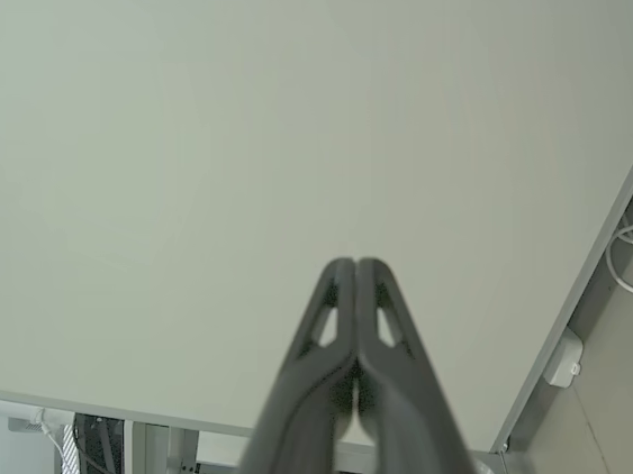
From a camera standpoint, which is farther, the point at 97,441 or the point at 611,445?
the point at 97,441

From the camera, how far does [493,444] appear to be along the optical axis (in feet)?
3.295

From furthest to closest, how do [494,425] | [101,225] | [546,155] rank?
[494,425]
[101,225]
[546,155]

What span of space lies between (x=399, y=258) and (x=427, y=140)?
7.20 inches

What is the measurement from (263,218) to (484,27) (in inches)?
15.08

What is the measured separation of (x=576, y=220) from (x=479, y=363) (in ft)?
0.965

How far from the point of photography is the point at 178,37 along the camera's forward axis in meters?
0.670

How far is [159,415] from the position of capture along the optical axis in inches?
38.85

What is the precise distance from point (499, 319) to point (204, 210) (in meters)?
0.488

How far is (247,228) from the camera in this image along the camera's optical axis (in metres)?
0.795

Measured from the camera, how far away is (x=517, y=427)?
1083mm

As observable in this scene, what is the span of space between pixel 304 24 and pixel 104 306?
525 millimetres

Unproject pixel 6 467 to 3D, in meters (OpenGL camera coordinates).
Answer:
(-0.630, -0.470, -1.137)

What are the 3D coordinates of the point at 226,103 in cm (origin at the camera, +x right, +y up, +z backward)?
(-11.4, 16.9, -70.8)

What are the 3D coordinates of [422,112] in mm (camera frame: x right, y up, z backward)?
(135, 161, -700)

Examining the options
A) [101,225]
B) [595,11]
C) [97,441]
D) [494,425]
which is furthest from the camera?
[97,441]

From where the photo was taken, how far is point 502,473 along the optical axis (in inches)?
38.43

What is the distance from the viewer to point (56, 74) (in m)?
0.697

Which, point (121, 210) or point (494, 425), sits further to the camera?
point (494, 425)

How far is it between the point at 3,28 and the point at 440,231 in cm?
60.9

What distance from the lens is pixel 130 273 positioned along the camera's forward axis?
2.760 feet

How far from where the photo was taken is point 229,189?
765 mm

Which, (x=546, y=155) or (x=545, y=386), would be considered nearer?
(x=546, y=155)
